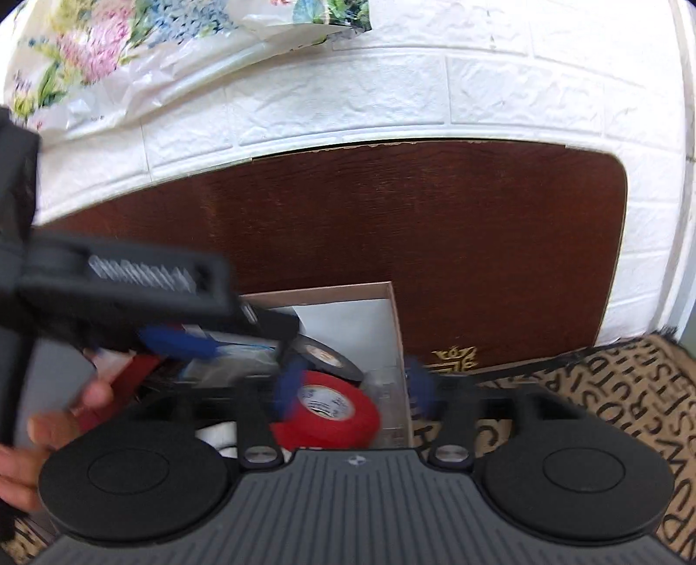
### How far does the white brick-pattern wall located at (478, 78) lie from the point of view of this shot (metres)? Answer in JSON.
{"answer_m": 0.245}

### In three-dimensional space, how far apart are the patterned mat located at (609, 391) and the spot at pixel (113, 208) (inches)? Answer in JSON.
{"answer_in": 21.7}

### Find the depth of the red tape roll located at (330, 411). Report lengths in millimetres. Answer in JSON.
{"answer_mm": 188}

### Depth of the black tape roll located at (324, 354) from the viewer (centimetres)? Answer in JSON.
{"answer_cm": 26.1}

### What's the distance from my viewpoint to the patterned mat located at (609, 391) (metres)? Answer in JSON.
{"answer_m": 0.252}

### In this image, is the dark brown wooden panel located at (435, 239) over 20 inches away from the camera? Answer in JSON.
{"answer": false}

